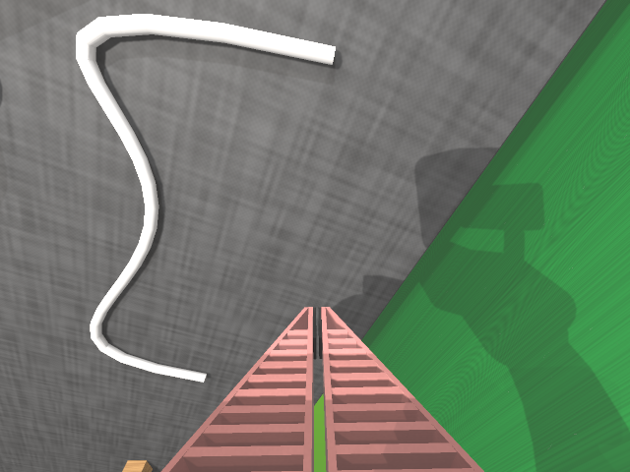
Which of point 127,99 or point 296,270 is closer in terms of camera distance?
point 127,99

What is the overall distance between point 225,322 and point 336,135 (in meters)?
0.14

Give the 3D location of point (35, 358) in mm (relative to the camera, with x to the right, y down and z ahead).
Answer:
(-213, 94, 199)

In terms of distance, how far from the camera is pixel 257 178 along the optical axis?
13.1cm

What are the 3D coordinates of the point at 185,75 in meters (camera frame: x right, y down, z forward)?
(-0.055, -0.068, 0.110)

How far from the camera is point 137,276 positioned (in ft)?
0.53

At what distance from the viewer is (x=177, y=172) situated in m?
0.13

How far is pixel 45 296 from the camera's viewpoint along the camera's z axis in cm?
16.9

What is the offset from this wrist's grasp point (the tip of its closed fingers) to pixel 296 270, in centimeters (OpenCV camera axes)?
(-1.2, -1.1, 5.6)

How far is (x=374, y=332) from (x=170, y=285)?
0.62 meters

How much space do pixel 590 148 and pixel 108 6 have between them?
0.49m

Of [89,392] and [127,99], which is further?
[89,392]

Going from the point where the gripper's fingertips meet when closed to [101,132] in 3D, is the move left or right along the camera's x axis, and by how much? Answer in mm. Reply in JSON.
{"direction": "left", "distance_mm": 100}

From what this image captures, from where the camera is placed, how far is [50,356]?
0.649ft

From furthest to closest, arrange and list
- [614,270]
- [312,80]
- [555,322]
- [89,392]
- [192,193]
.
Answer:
[555,322] > [614,270] > [89,392] > [192,193] > [312,80]

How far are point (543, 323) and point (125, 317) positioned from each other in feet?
1.43

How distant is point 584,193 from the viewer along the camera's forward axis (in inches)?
12.74

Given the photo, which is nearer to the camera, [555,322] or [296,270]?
[296,270]

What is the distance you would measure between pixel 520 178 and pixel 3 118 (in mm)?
561

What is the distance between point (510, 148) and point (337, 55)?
1.620ft

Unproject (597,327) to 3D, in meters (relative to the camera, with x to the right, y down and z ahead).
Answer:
(0.292, 0.095, 0.269)

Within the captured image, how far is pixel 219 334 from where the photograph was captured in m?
0.19

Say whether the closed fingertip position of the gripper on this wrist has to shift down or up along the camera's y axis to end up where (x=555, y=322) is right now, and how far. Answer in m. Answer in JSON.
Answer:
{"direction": "down", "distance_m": 0.069}

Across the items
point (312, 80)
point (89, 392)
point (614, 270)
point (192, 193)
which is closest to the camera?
point (312, 80)

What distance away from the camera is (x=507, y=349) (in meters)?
0.35

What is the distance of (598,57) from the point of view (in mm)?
365

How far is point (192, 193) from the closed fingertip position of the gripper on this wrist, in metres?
0.09
